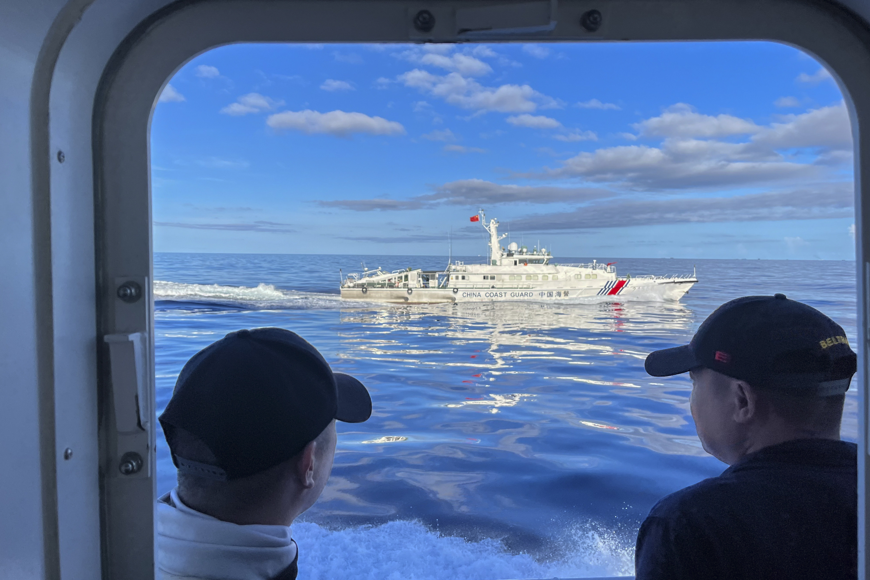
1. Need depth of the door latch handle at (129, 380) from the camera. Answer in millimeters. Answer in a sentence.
The z-distance from the camera to the door latch handle at (129, 380) is 924 millimeters.
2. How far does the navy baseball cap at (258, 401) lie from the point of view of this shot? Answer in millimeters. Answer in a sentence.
Measured from the camera, the navy baseball cap at (258, 401) is 919 millimeters away.
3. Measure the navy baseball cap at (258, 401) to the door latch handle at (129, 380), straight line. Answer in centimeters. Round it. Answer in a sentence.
From the navy baseball cap at (258, 401) to the door latch handle at (129, 380) it is 16 centimeters.
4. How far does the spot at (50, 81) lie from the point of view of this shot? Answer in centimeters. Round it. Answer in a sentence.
From the lens, the spot at (50, 81) is about 91 centimeters away.
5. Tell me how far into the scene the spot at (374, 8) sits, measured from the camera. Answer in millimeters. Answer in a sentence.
The z-distance from the camera to the spot at (374, 8) is 927 millimeters.
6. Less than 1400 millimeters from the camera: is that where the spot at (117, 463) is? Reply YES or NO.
YES
